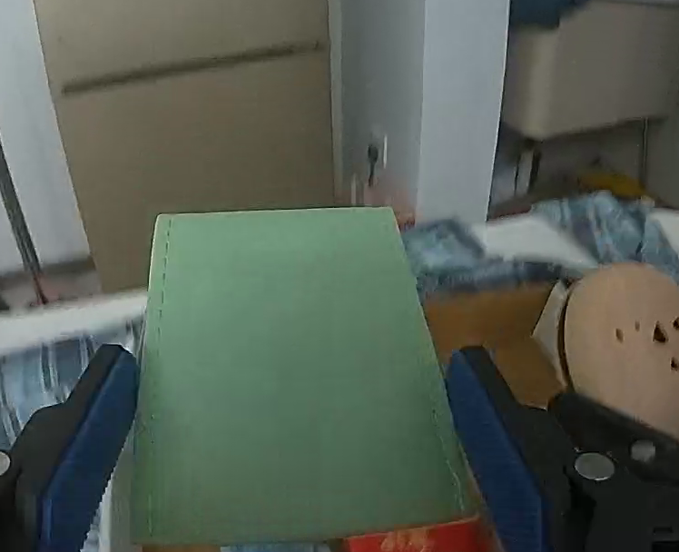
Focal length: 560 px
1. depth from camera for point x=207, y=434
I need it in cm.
11.2 cm.
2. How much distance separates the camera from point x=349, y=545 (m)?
0.208 m.
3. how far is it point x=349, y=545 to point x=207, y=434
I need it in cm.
12.7 cm.
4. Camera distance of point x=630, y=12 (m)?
1.276 m.
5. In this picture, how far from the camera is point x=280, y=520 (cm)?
10.2 cm.
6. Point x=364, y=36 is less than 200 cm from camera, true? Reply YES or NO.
YES.
